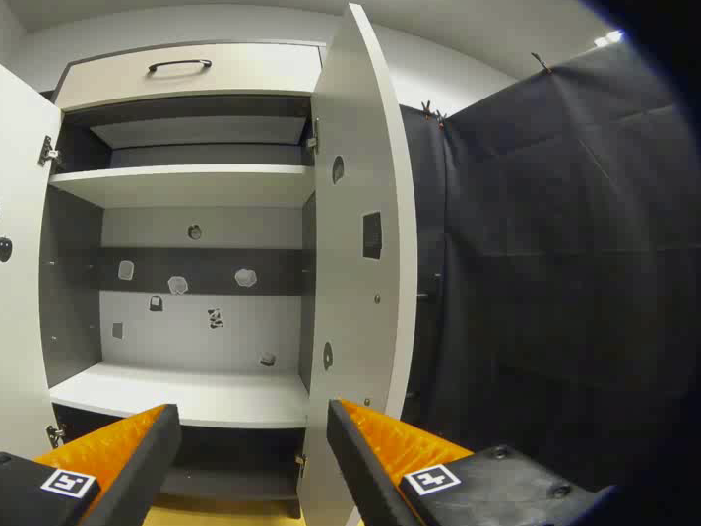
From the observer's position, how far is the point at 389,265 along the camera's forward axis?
23.8 centimetres

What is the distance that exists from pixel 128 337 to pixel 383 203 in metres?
0.701

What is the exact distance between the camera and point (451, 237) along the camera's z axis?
4.227 feet

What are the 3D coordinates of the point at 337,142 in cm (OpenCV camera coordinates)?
(-0.8, -16.6, 36.4)

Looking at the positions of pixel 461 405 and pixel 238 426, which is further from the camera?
pixel 461 405

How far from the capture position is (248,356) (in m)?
0.689

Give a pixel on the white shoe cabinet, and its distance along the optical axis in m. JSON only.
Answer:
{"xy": [188, 183], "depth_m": 0.480}

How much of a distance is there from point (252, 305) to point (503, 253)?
0.860 m

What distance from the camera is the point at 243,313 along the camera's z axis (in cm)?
69.3

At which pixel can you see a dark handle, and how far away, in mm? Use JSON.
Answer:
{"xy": [180, 65], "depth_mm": 398}

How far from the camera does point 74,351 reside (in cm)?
44.1

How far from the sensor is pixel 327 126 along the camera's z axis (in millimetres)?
403

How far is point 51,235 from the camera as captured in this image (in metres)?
0.368

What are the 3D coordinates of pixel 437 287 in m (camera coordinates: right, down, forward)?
(0.363, 0.108, 1.266)

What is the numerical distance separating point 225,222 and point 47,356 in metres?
0.522

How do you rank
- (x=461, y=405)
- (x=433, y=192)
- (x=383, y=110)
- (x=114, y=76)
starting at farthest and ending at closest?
1. (x=433, y=192)
2. (x=461, y=405)
3. (x=114, y=76)
4. (x=383, y=110)

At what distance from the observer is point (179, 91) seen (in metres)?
0.396

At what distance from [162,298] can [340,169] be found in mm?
555

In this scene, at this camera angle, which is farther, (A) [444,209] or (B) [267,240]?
(A) [444,209]
